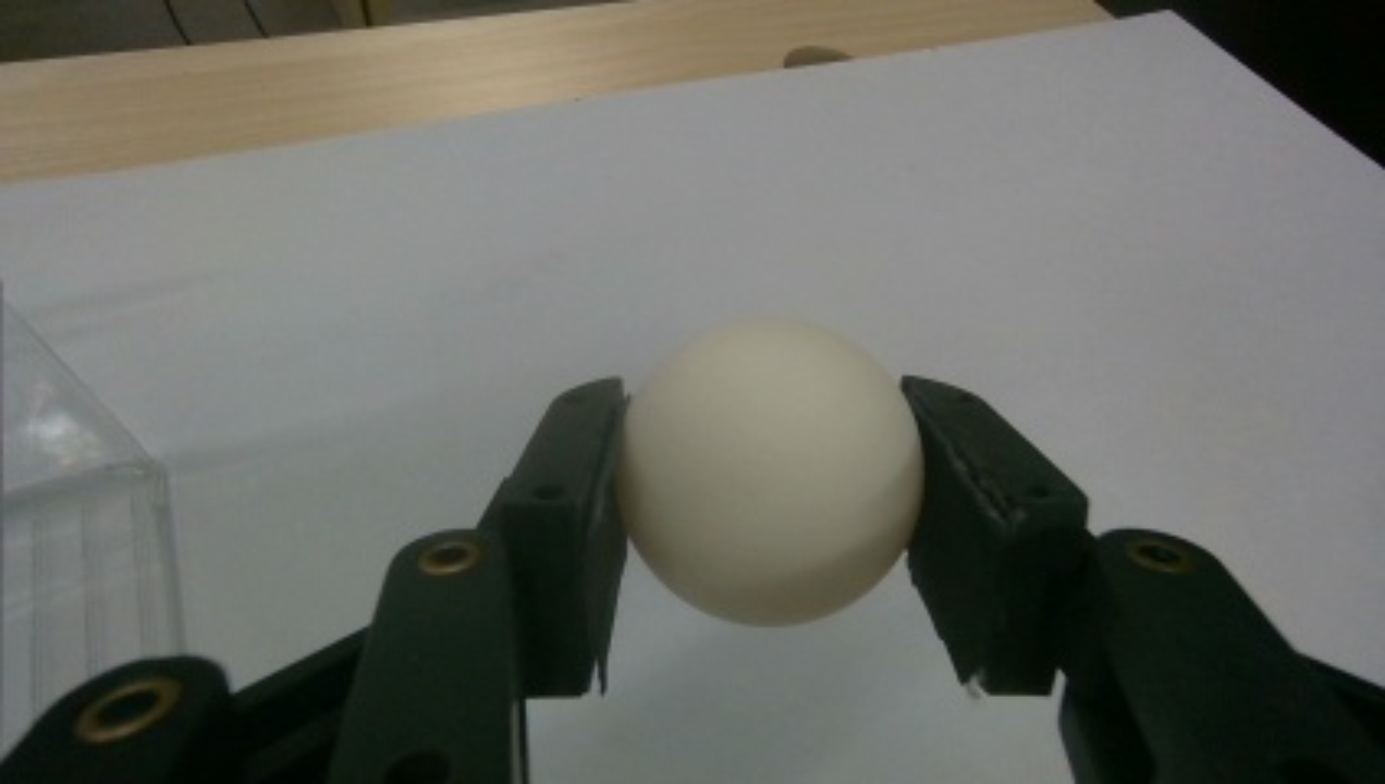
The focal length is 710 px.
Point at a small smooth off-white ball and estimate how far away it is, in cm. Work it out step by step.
Location: (772, 452)
Endpoints: (770, 321), (770, 625)
Apparent size = 625 - 321 = 304 px
Real size: about 3.3 cm
Distance = focal length * real size / apparent size = 710 * 3.3 / 304 = 7.7 cm
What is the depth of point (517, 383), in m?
0.216
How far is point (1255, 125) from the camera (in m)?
0.374
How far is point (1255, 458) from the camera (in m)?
0.250
